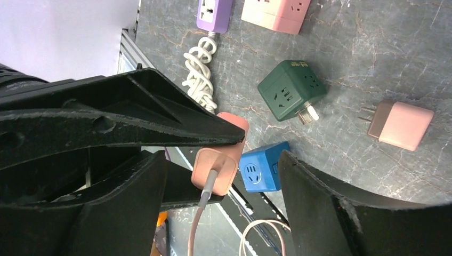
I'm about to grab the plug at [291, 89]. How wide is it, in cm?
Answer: about 7.0 cm
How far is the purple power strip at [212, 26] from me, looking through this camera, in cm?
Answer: about 37.9 cm
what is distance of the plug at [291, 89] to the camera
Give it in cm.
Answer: about 27.0 cm
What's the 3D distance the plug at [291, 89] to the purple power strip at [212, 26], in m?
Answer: about 0.191 m
